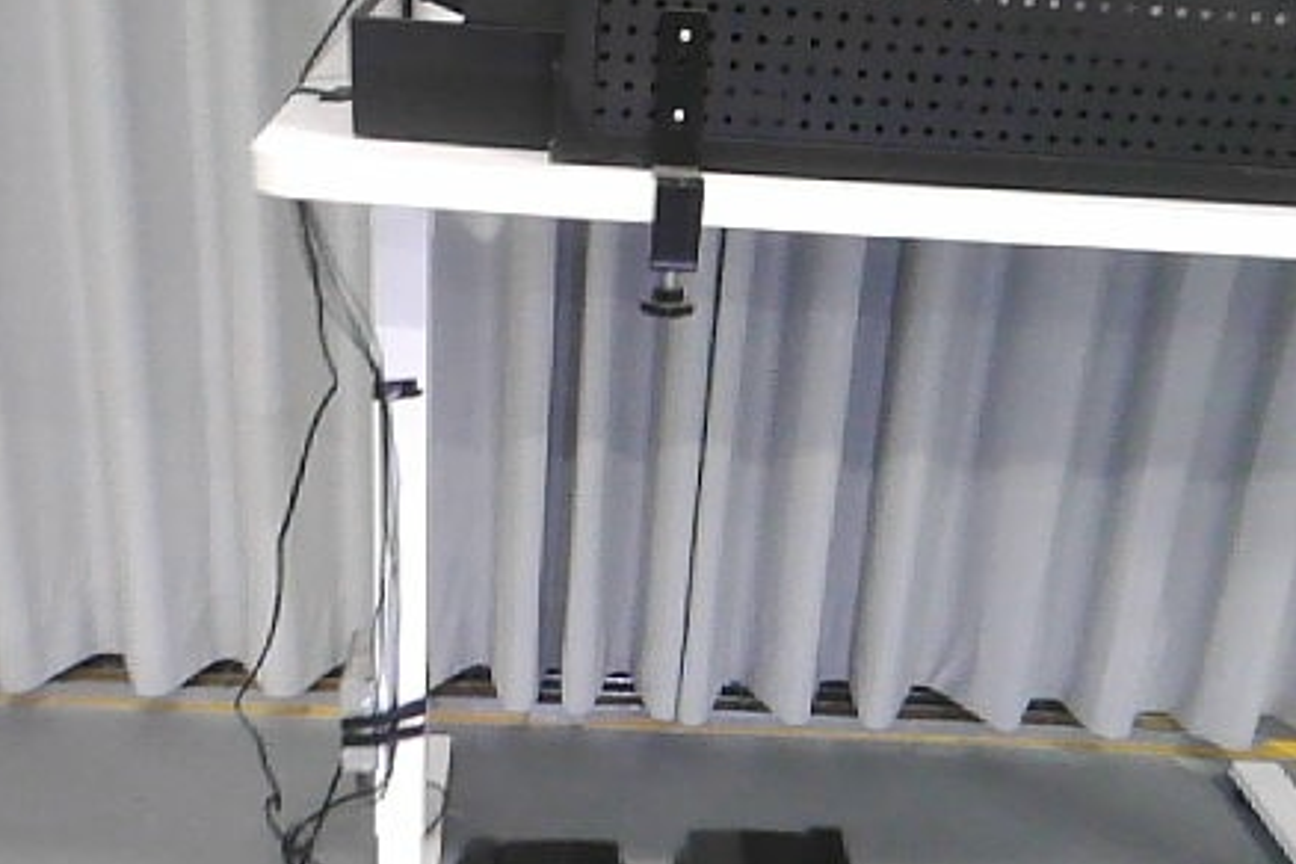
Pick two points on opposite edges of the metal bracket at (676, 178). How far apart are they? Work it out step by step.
Physical size ≈ 18.2 cm
Edges: (670, 318), (684, 10)
Apparent size = √((684 - 670)² + (318 - 10)²) = 308 px
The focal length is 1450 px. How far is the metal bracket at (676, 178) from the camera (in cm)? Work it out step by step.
Depth = focal length × physical size / apparent size = 1450 × 18.2 / 308 = 85.7 cm
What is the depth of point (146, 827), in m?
1.623
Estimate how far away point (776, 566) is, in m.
1.799
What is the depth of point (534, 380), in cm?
166.2
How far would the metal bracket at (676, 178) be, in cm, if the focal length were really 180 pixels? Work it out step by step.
Depth = focal length × physical size / apparent size = 180 × 18.2 / 308 = 10.6 cm
